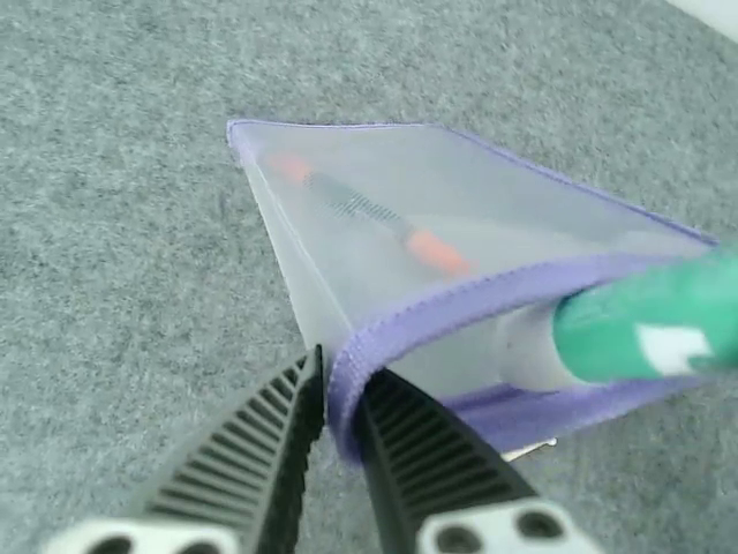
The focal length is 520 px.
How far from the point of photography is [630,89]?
35.2cm

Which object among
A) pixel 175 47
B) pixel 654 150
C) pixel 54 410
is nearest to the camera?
pixel 54 410

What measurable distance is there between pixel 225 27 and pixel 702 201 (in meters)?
0.32

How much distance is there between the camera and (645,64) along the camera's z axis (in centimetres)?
35.9

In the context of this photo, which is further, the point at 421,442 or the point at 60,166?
the point at 60,166

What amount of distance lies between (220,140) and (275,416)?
0.21m

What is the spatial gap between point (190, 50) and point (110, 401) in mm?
188

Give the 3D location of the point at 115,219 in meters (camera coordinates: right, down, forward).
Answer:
(-0.126, -0.029, 0.262)

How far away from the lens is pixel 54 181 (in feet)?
0.85

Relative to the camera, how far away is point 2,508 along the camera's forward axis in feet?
0.76

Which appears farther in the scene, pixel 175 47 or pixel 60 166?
pixel 175 47

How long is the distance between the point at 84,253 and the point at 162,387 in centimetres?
7.6

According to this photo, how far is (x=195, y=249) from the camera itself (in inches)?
10.55

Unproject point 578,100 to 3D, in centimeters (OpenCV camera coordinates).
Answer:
(13.8, -11.5, 34.1)

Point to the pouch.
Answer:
(461, 219)

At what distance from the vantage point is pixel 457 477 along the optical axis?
0.289 ft

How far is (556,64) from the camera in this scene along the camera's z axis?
34.2 centimetres

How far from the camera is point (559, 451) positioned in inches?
11.72
